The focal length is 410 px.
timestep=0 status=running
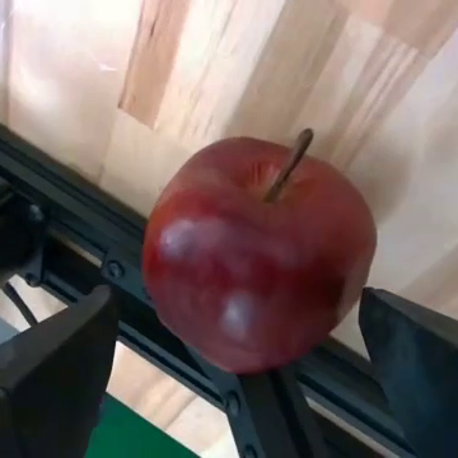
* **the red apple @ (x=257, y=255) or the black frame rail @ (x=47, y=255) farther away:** The black frame rail.
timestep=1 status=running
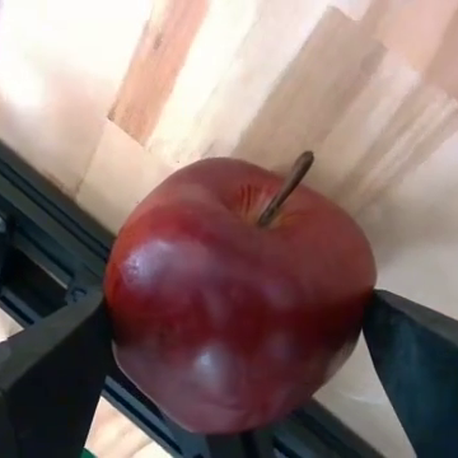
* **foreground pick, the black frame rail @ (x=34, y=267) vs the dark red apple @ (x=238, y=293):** The dark red apple.
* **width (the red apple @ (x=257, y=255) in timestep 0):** 6.3 centimeters.
